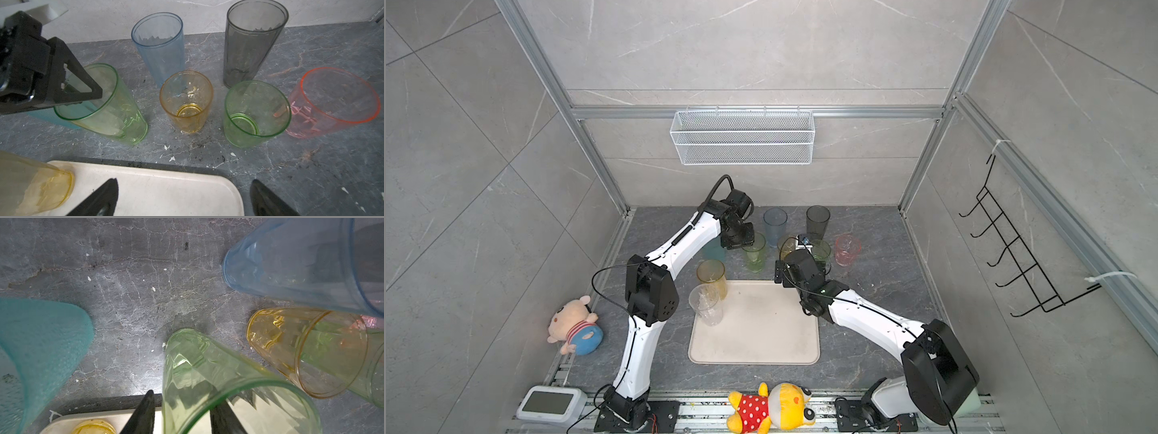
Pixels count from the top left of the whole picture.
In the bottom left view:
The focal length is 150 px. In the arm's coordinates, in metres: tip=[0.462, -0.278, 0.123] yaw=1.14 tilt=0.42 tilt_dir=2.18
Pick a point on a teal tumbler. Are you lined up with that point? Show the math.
Teal tumbler: at (30, 345)
Spot straight below the gripper: (166, 350)
Offset right in the image ≈ -0.078 m
Offset up in the image ≈ 0.039 m
Image right, in the arm's axes = (cos(yaw), sin(yaw)) = (cos(1.14), sin(1.14)) = (0.418, 0.909)
Image up, in the arm's axes = (-sin(yaw), cos(yaw)) = (-0.909, 0.418)
Move = offset right × image right + offset up × image up = -0.078 × (0.418, 0.909) + 0.039 × (-0.909, 0.418) = (-0.068, -0.055) m
New position = tip + move = (0.462, -0.278) + (-0.068, -0.055) = (0.394, -0.333) m
Distance to move = √((-0.068)² + (-0.055)²) = 0.087 m
Lined up (within 0.02 m)? 0.087 ≥ 0.02, so no
